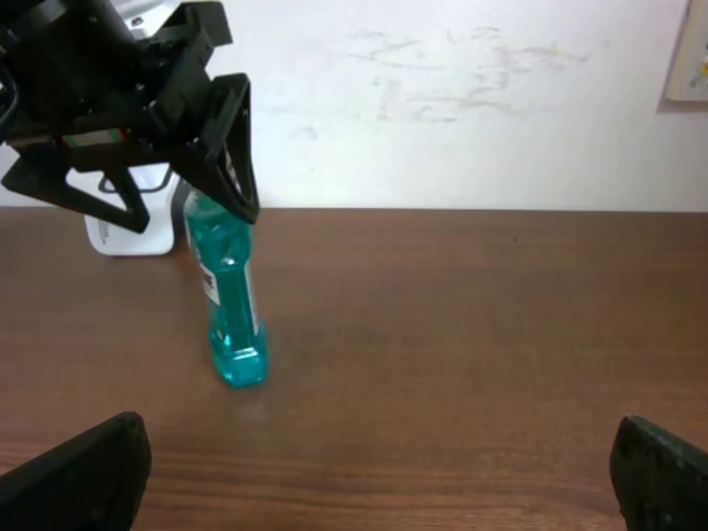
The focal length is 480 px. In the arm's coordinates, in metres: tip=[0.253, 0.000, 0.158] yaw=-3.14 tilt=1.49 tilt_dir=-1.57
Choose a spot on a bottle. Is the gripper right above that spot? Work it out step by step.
Bottle: at (216, 230)
Where the gripper would land: below the picture
Error right in the picture: about -0.096 m
Error up in the picture: about 0.187 m
Picture right, in the arm's axes = (cos(yaw), sin(yaw)) = (cos(-3.14), sin(-3.14)) = (-1.000, -0.002)
Picture up, in the arm's axes = (-sin(yaw), cos(yaw)) = (0.002, -1.000)
Move = error right * picture right + error up * picture up = -0.096 * (-1.000, -0.002) + 0.187 * (0.002, -1.000) = (0.096, -0.187) m
Goal = tip + move = (0.253, 0.000) + (0.096, -0.187) = (0.349, -0.187) m
Distance to move = sqrt(0.096^2 + (-0.187)^2) = 0.210 m
Lined up (within 0.02 m)? 0.210 >= 0.02, so no
